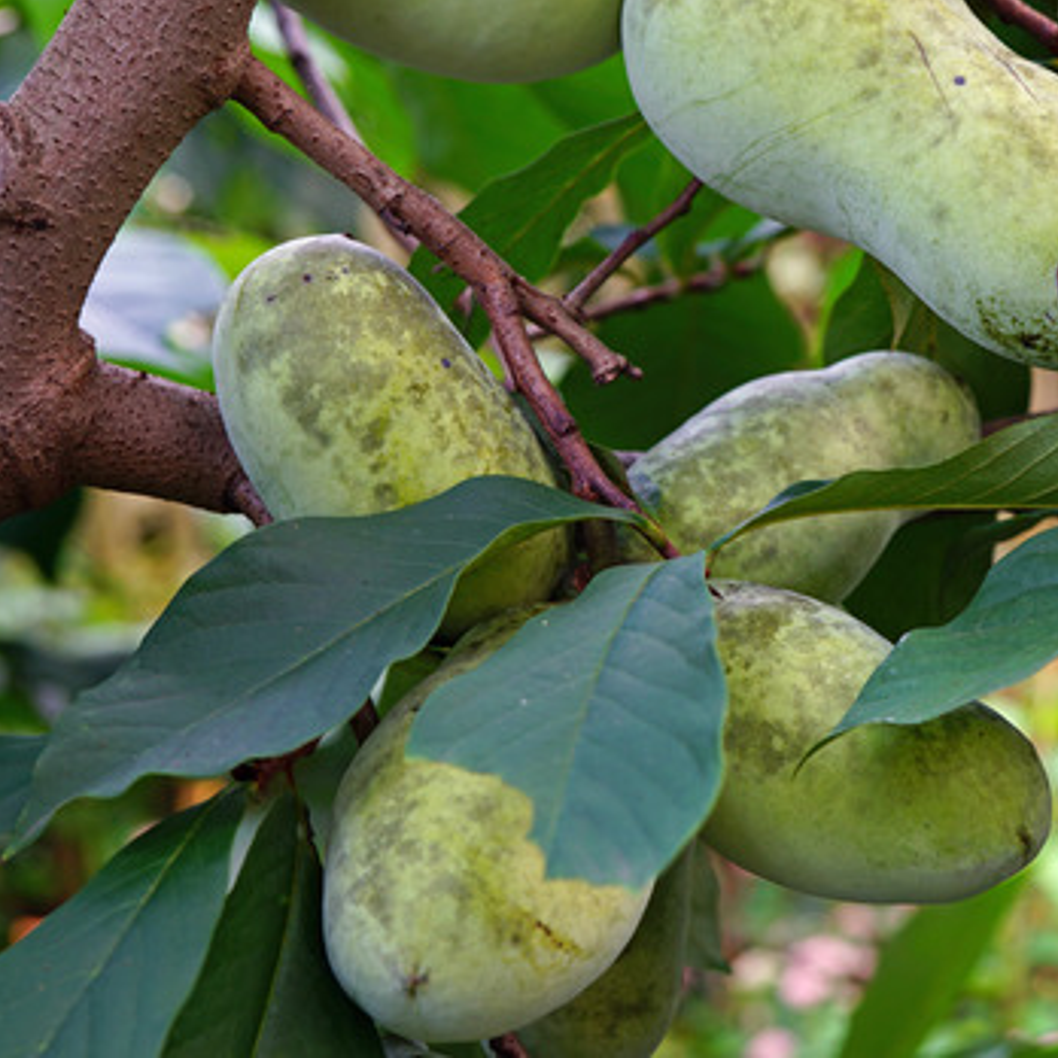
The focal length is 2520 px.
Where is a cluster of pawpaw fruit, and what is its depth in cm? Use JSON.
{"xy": [779, 652], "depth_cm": 39.3}
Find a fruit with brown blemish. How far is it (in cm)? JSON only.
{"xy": [910, 126], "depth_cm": 40.5}
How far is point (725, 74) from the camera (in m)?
0.414
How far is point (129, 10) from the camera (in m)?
0.414
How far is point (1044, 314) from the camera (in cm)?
39.9
